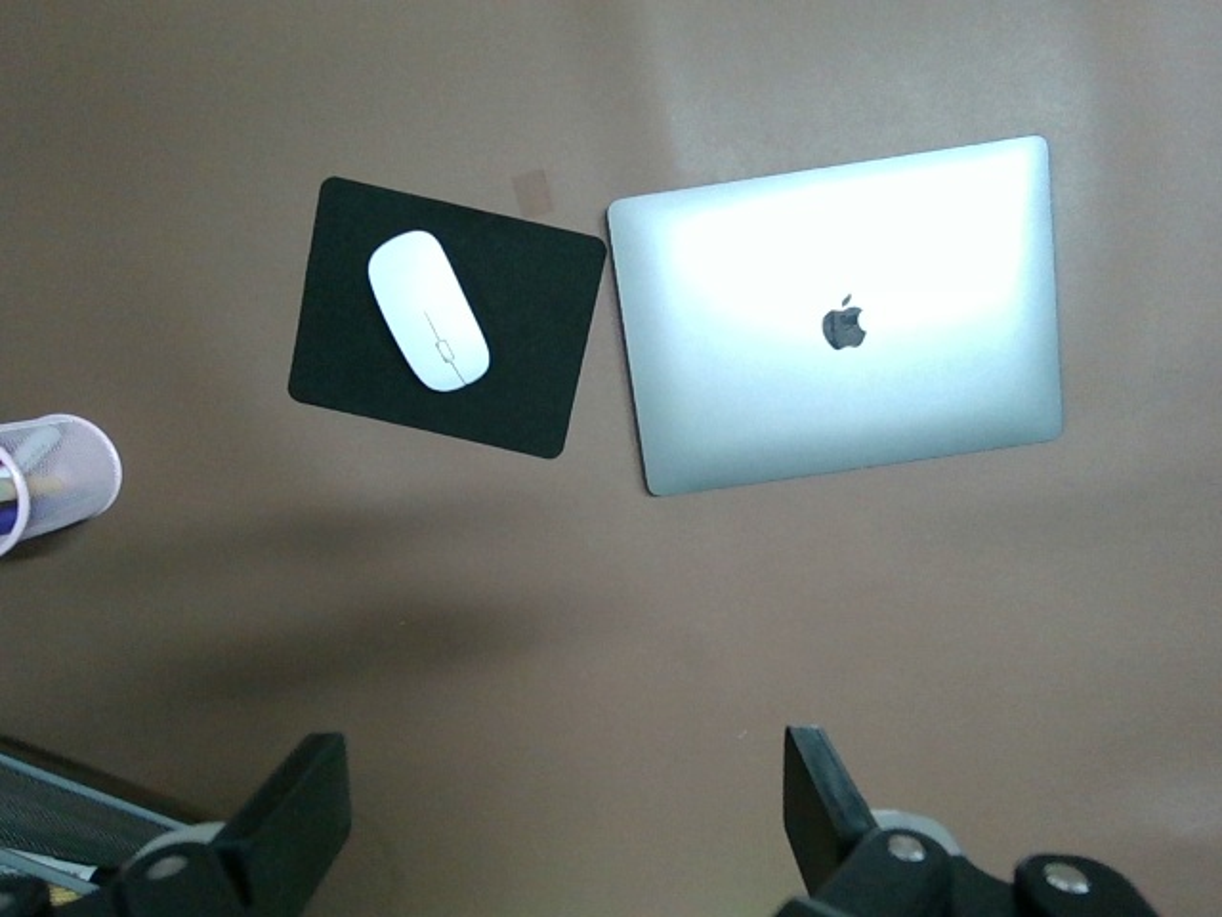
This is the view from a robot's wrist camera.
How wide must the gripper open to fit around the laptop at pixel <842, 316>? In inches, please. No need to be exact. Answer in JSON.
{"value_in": 8}

